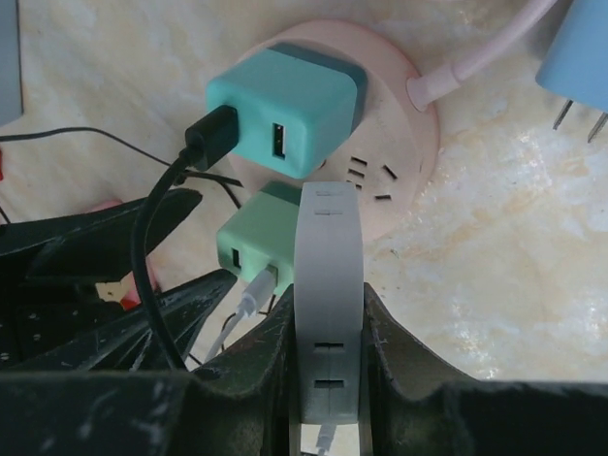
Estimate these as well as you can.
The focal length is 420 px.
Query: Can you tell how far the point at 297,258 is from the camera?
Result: 10.4 cm
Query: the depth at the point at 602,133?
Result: 14.9 cm
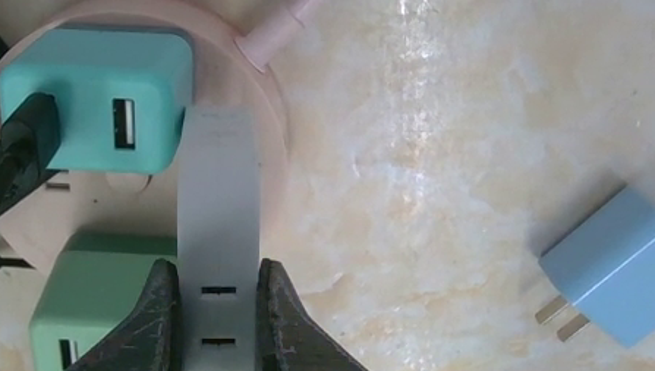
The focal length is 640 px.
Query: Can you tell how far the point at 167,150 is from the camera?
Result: 14.5 cm
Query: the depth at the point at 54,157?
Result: 14.1 cm
